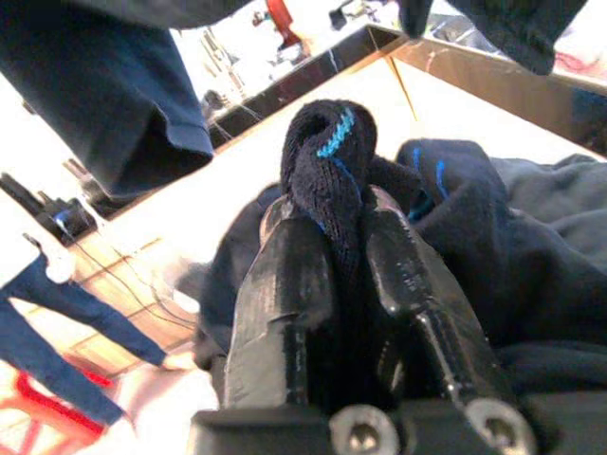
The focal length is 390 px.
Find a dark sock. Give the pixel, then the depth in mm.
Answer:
(328,160), 75 mm

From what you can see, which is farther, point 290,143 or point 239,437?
point 290,143

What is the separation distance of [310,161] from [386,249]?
2.4cm

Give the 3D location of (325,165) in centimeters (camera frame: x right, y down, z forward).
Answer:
(0.4, -1.1, 7.5)

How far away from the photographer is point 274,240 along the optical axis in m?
0.068

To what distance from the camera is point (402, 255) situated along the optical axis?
2.49 inches

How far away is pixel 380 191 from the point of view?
0.272ft

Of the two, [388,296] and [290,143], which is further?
[290,143]

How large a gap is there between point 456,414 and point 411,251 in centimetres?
2.7

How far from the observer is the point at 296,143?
0.269 feet

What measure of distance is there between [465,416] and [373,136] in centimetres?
5.6

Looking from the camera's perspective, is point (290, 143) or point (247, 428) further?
point (290, 143)

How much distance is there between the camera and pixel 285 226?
0.232 feet

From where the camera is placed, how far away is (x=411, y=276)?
60 millimetres

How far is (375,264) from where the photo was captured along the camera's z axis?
0.063 m

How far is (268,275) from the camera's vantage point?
0.205 feet

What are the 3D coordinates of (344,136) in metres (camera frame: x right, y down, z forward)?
(0.008, -0.018, 0.079)
